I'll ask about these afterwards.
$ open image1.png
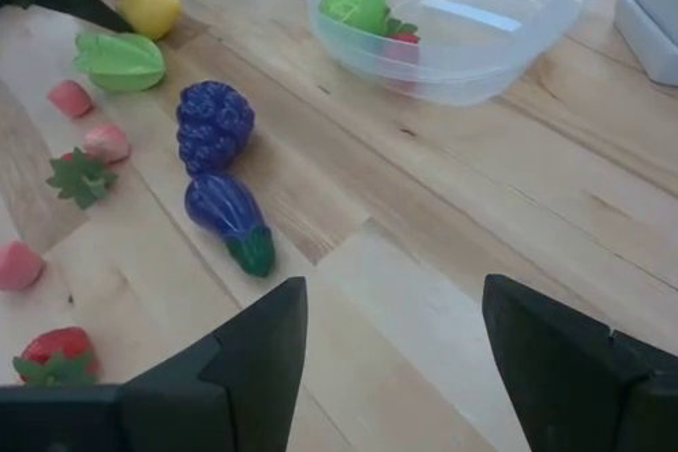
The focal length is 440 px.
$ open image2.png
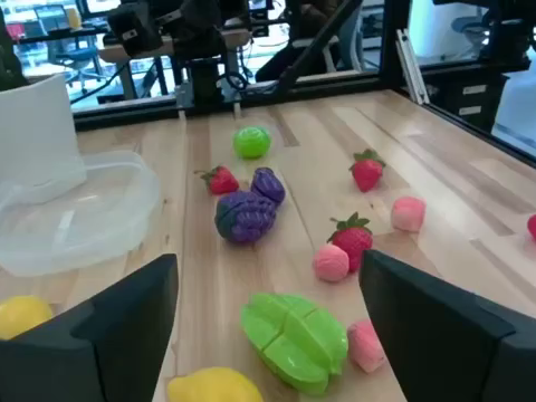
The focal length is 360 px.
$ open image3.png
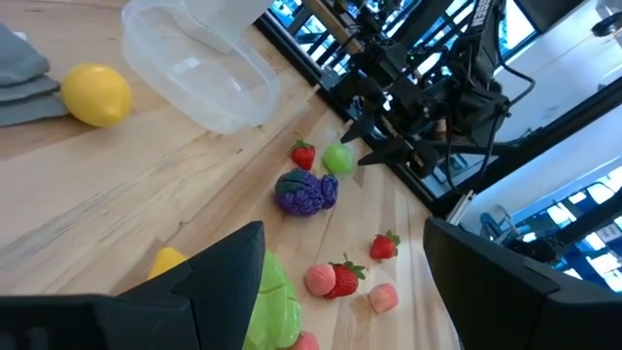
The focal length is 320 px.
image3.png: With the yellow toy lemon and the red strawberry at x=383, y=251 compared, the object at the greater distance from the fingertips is the red strawberry.
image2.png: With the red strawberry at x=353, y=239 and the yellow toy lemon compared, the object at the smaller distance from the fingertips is the yellow toy lemon.
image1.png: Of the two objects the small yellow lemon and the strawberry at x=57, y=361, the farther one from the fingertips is the small yellow lemon.
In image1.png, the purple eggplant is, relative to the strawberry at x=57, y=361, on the right.
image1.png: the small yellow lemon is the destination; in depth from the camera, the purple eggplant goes farther
